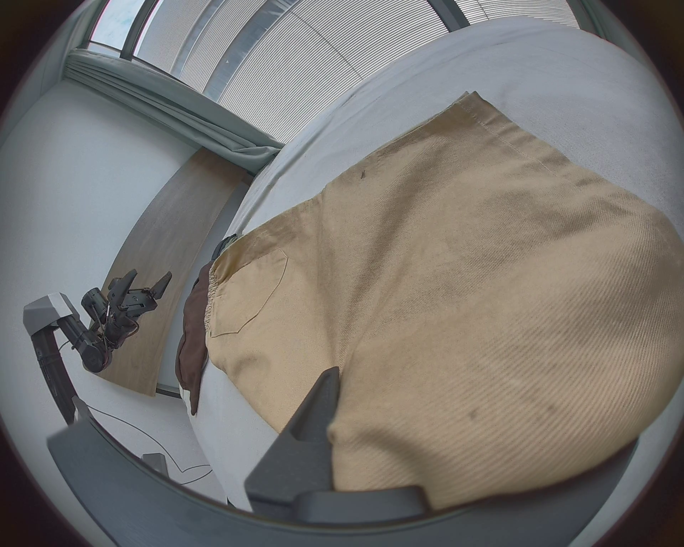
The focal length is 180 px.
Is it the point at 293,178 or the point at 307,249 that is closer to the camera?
the point at 307,249

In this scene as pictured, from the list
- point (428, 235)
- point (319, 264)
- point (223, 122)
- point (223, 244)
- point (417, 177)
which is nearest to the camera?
point (428, 235)

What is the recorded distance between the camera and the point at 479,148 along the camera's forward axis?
0.393 ft

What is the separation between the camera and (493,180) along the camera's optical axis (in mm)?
102

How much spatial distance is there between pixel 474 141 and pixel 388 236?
127mm

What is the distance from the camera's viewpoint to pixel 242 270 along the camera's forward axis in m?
0.279

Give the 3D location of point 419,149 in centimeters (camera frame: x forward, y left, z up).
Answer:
(16.0, -8.0, 12.9)

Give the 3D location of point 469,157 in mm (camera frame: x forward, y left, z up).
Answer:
(126, -113, 102)

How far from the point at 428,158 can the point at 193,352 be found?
0.591 m

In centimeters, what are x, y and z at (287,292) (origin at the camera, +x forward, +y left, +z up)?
(21.9, 6.6, -2.2)

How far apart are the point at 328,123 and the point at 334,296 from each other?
585 millimetres

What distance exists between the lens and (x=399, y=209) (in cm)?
15.3

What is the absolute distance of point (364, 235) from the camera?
159 mm

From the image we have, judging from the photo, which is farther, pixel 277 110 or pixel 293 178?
pixel 277 110

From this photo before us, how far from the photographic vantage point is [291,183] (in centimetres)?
40.1

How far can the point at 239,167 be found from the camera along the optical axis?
113.4 cm

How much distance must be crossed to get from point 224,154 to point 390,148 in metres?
1.287

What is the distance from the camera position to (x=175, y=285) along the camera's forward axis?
28.12 inches

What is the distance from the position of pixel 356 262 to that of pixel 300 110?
1247mm

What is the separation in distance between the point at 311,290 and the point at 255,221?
1.337 feet

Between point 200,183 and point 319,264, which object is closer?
point 319,264

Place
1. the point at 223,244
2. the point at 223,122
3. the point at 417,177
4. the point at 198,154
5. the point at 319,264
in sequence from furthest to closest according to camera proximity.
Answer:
the point at 198,154 > the point at 223,122 > the point at 223,244 > the point at 319,264 > the point at 417,177

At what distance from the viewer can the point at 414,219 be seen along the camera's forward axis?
143 millimetres
